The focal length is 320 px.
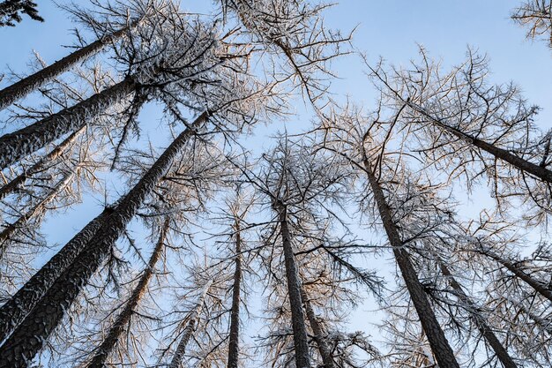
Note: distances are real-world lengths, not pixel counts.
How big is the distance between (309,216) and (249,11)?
4380 mm

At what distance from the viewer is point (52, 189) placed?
352 inches

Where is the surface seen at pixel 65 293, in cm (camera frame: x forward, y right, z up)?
(332, -218, -114)

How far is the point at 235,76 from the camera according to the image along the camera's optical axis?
30.0ft

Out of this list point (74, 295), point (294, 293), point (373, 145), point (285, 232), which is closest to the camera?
point (74, 295)

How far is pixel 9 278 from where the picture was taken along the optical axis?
9906 millimetres

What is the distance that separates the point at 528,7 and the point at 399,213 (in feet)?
32.0

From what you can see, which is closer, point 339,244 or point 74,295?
point 74,295

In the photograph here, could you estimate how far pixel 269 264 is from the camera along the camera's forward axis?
281 inches

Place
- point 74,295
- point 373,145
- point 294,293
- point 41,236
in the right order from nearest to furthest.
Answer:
1. point 74,295
2. point 294,293
3. point 41,236
4. point 373,145

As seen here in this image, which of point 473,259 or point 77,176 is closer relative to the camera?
point 473,259

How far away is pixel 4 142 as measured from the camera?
3.58 metres

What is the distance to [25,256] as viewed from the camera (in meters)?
11.4

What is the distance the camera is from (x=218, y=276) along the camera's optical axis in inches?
369

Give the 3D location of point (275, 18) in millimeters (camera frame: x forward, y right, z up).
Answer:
(6805, -9, 3506)

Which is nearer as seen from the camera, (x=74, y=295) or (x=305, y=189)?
(x=74, y=295)

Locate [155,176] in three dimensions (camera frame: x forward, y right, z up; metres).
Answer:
(5.34, -2.01, 0.12)

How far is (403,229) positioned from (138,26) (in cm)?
678

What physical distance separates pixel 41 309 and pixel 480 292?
26.2ft

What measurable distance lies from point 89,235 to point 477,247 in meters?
8.07

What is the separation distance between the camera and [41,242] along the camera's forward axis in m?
7.27

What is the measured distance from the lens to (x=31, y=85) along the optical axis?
22.0 ft

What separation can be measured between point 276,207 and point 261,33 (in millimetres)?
3694
